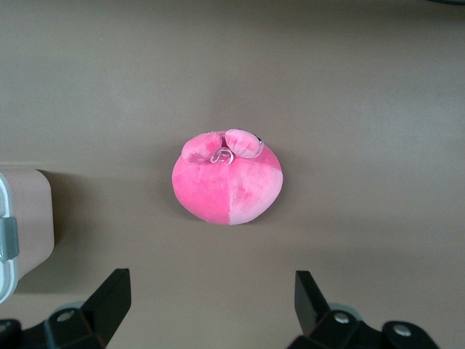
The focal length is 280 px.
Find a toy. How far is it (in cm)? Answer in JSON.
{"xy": [227, 178], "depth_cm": 41.9}
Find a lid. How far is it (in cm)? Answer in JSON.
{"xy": [9, 228], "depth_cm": 42.5}
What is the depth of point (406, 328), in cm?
9.5
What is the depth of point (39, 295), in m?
0.59
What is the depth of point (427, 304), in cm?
57.4
